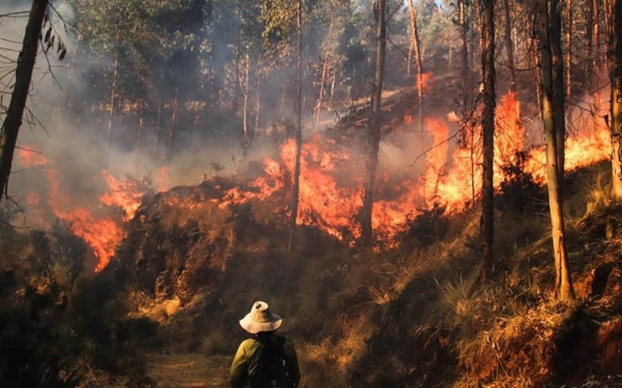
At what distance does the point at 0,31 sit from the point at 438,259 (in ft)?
96.4

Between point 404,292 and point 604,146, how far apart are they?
254 inches

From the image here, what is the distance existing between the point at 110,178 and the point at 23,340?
28.7m

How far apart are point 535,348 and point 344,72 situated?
47.8 m

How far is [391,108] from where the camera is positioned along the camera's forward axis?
3039 centimetres

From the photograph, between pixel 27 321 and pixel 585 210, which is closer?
pixel 27 321

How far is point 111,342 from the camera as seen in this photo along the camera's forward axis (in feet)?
35.0

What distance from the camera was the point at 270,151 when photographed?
38.2 meters

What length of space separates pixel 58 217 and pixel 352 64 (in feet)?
114

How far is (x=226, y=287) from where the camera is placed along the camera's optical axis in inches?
698

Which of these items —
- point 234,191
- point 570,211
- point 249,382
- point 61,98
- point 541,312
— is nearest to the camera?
point 249,382

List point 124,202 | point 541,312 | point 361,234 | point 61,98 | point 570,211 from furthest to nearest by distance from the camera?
point 61,98 > point 124,202 > point 361,234 > point 570,211 > point 541,312

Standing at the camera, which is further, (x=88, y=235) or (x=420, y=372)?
(x=88, y=235)

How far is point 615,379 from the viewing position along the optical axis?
5.60 meters

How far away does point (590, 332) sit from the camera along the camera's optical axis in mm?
6254

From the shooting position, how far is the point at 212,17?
37.3 m

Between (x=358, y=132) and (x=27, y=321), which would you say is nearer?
(x=27, y=321)

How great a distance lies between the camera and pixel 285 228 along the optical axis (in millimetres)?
19641

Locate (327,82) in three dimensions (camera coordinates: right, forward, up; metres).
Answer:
(1.65, 50.31, 11.21)

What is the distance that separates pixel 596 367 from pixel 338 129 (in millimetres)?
23191

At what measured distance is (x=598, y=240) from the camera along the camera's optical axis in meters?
7.88

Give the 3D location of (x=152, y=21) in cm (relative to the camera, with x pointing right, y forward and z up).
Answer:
(-1060, 3350, 1153)

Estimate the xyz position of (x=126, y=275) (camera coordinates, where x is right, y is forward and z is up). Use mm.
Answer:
(-7420, 20188, -3289)
